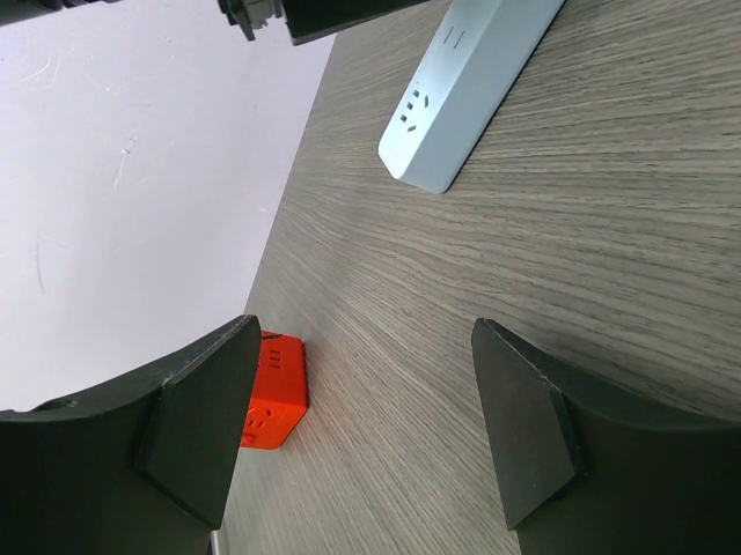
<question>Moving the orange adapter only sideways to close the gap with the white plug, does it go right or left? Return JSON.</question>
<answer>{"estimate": "right"}</answer>
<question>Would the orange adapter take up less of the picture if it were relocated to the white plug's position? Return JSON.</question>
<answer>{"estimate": "no"}</answer>
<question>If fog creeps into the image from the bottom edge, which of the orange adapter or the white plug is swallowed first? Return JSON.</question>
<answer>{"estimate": "the orange adapter"}</answer>
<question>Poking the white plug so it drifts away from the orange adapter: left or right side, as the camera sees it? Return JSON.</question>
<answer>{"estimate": "left"}</answer>
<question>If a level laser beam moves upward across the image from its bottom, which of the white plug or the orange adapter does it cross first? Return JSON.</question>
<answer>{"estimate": "the orange adapter"}</answer>
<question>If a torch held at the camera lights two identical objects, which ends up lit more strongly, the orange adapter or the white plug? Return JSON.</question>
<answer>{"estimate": "the white plug"}</answer>
